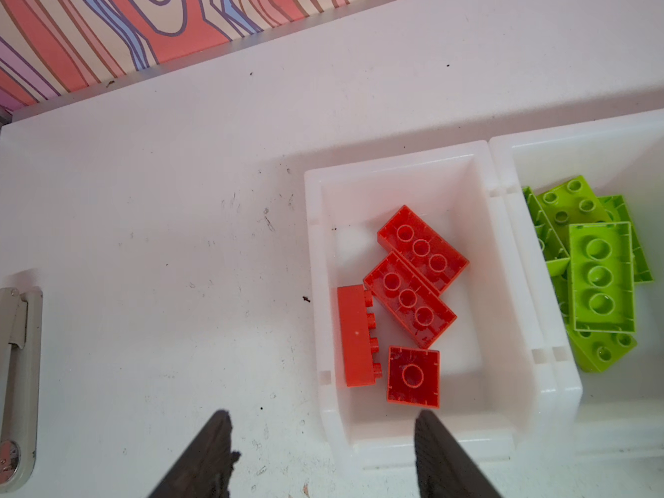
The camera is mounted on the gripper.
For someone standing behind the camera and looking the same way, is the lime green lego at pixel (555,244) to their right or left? Right
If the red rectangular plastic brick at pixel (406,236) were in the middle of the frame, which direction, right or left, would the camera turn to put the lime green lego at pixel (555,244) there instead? Right
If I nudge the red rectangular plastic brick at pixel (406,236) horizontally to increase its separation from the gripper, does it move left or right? Right
